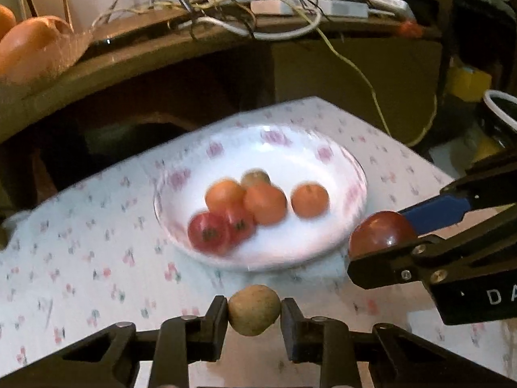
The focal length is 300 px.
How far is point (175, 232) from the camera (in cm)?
22.1
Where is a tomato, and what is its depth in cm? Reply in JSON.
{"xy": [382, 232], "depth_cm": 14.6}
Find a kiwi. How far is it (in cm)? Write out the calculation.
Pixel: (253, 309)
Opposite edges: (240, 290), (266, 329)
Size in the image = sqrt((266 - 240)^2 + (329 - 290)^2) = 47 px
Physical size: about 2.3 cm
Distance from the camera = focal length * physical size / size in the image = 300 * 2.3 / 47 = 14.7 cm
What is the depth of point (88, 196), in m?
0.310
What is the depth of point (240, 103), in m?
0.459
